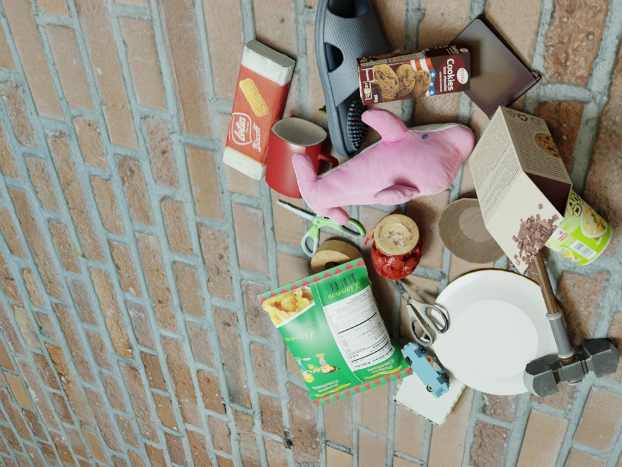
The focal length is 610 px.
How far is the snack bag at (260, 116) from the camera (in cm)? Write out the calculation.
Edges: (271, 48), (240, 171)
True size ≈ 20.3 cm
Size in pixels = √((271 − 240)² + (171 − 48)²) = 127 px
Depth = focal length × true size ÷ size in pixels = 610 × 20.3 ÷ 127 = 97.5 cm
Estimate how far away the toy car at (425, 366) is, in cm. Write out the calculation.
Edges: (408, 342), (446, 393)
True size ≈ 11.2 cm
Size in pixels = √((446 − 408)² + (393 − 342)²) = 64 px
Depth = focal length × true size ÷ size in pixels = 610 × 11.2 ÷ 64 = 106.8 cm
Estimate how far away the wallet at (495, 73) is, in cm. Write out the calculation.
Edges: (456, 35), (517, 99)
True size ≈ 11.6 cm
Size in pixels = √((517 − 456)² + (99 − 35)²) = 88 px
Depth = focal length × true size ÷ size in pixels = 610 × 11.6 ÷ 88 = 80.4 cm
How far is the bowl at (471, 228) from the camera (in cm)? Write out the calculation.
Edges: (451, 202), (482, 264)
True size ≈ 10.6 cm
Size in pixels = √((482 − 451)² + (264 − 202)²) = 69 px
Depth = focal length × true size ÷ size in pixels = 610 × 10.6 ÷ 69 = 93.7 cm
